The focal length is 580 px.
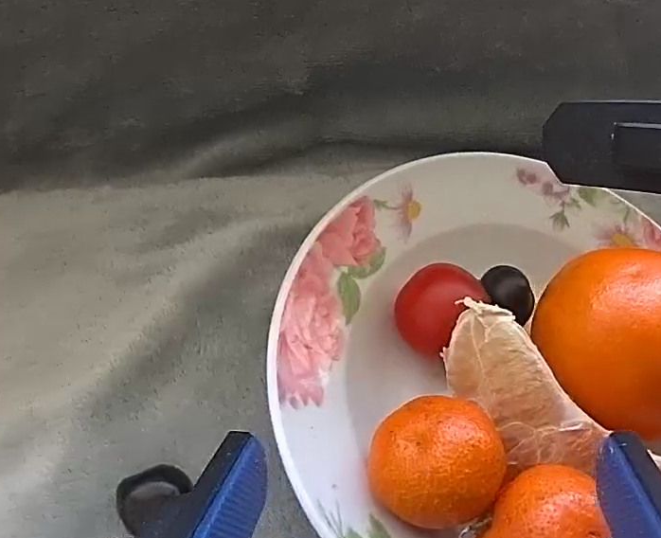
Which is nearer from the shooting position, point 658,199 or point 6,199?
point 6,199

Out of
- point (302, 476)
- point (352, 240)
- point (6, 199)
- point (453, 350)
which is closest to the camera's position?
point (302, 476)

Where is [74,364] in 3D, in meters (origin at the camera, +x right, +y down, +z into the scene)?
(-0.088, 0.031, 0.182)

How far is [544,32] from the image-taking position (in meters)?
0.219

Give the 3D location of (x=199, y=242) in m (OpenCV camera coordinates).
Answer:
(-0.049, -0.010, 0.212)

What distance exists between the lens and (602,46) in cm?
22.8

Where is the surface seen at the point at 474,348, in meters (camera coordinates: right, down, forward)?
(0.041, 0.023, 0.163)

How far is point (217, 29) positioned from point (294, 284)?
0.329ft

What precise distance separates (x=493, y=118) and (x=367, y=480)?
0.577ft

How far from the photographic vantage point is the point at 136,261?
20.5 centimetres

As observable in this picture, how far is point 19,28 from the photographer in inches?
6.87

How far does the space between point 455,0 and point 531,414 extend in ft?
0.501

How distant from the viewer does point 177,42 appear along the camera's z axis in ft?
0.655

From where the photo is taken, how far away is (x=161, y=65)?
0.208 metres

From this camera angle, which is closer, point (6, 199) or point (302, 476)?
point (302, 476)

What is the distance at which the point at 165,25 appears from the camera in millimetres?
192

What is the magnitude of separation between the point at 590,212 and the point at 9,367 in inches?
8.95

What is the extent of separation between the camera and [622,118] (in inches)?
4.06

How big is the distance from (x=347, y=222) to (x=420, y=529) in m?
0.100

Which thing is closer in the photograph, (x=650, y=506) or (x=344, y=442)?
(x=650, y=506)

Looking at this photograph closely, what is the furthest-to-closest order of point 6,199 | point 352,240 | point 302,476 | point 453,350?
1. point 6,199
2. point 352,240
3. point 453,350
4. point 302,476

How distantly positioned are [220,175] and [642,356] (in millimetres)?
184

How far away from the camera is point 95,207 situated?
0.214 meters
